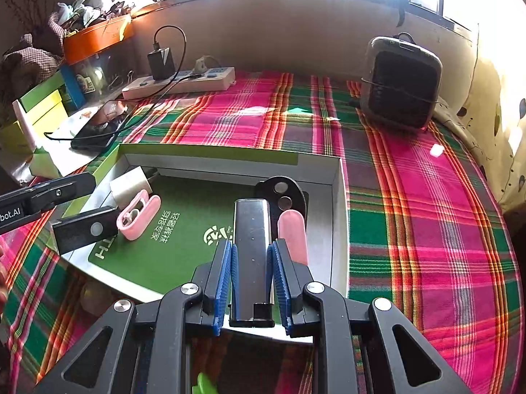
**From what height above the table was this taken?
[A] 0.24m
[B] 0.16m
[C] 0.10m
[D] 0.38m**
[B] 0.16m

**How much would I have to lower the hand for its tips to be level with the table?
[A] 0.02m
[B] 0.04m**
[B] 0.04m

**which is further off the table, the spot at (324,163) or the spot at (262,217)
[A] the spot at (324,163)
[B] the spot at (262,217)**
[B] the spot at (262,217)

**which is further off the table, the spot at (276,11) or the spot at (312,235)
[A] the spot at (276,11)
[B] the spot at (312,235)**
[A] the spot at (276,11)

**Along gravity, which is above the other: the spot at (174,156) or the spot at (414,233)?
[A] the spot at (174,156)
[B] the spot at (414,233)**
[A] the spot at (174,156)

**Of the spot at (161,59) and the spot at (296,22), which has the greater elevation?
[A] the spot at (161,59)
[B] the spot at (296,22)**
[B] the spot at (296,22)

